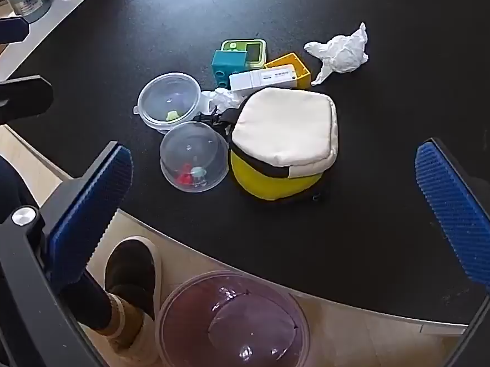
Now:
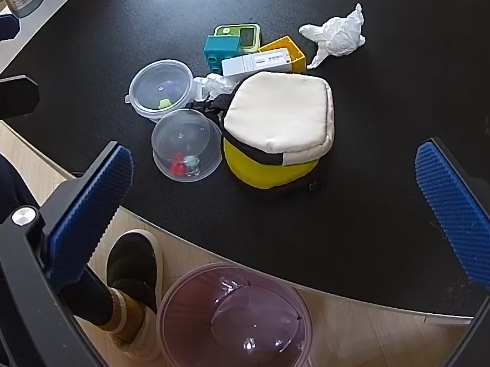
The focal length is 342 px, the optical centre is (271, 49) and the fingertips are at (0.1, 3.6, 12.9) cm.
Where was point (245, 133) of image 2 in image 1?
[252, 147]
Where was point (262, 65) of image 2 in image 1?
[268, 80]
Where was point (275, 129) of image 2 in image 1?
[282, 143]
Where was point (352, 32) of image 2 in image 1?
[356, 50]
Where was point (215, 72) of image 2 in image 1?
[222, 86]
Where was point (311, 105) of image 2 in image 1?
[315, 121]
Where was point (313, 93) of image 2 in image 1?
[318, 109]
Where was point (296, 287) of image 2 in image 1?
[295, 295]
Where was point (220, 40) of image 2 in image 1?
[227, 55]
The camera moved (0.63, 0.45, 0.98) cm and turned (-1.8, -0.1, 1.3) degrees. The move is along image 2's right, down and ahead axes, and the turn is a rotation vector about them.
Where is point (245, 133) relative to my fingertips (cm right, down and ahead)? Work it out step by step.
In image 1: (252, 147)
Lens distortion: small
With the camera's turn undone = (252, 147) rotated by (1.8, 0.1, -1.3) degrees = (255, 136)
Parallax in x = 255 - 245 = 10 px
Pixels from centre = 255 - 271 = -16 px
Depth = (focal length * move right - pixels from centre * move ahead) / parallax = (342 * 0.63 - (-16) * 0.98) / 10 = (215.46 - (-15.68)) / 10 = 231.14 / 10 = 23.1 cm
Right of the camera = (x - centre x) * depth / focal length = (245 - 271) * 23.1 / 342 = -1.8 cm
Down from the camera = (y - centre y) * depth / focal length = (133 - 49) * 23.1 / 342 = 5.7 cm
From the fingertips = (right, down, depth) - fingertips = (-1.8, 5.7, 23.1) - (0.1, 3.6, 12.9) = (-1.9, 2.1, 10.2) cm
Between the fingers? no
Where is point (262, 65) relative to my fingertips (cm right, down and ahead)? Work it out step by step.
In image 1: (268, 80)
Lens distortion: small
With the camera's turn undone = (268, 80) rotated by (1.8, 0.1, -1.3) degrees = (269, 69)
Parallax in x = 269 - 262 = 7 px, too small to triangulate
Depth by eye ≈ 28.0 cm
Right of the camera = (x - centre x) * depth / focal length = (262 - 271) * 28.0 / 342 = -0.7 cm
Down from the camera = (y - centre y) * depth / focal length = (65 - 49) * 28.0 / 342 = 1.3 cm
From the fingertips = (right, down, depth) - fingertips = (-0.7, 1.3, 28.0) - (0.1, 3.6, 12.9) = (-0.8, -2.3, 15.1) cm
Between the fingers? no
